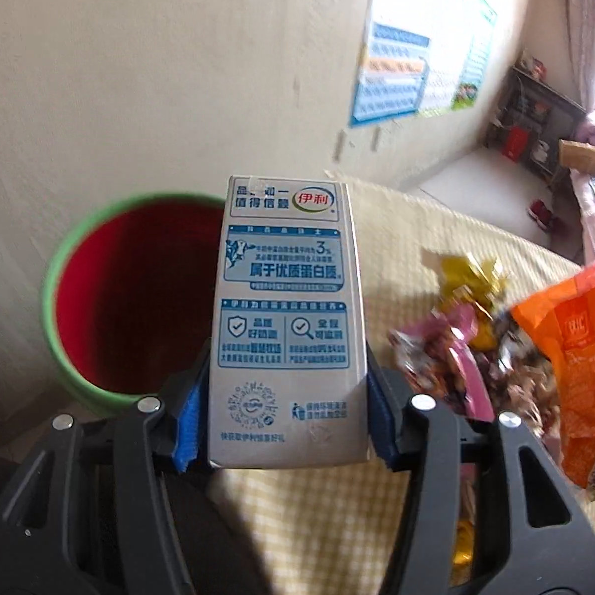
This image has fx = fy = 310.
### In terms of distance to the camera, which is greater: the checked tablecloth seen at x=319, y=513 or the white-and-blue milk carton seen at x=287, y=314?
checked tablecloth

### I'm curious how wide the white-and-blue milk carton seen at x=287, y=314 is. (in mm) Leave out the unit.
50

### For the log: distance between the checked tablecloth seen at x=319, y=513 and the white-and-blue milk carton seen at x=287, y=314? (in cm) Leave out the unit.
16.7

